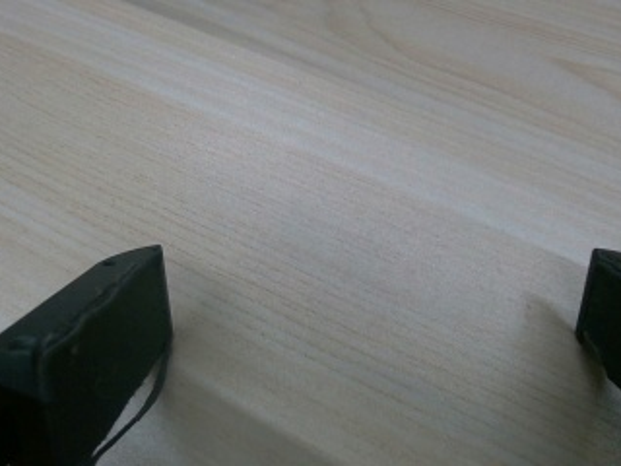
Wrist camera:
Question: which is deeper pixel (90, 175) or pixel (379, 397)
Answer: pixel (90, 175)

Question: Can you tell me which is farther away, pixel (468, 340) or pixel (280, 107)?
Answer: pixel (280, 107)

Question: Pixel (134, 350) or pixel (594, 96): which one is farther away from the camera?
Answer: pixel (594, 96)

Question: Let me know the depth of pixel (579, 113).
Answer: 12.3 centimetres

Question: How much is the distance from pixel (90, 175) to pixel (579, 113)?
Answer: 14.4 centimetres

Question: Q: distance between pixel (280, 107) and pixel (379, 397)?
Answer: 8.7 centimetres

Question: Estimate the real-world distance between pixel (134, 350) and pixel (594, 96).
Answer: 14.4 centimetres

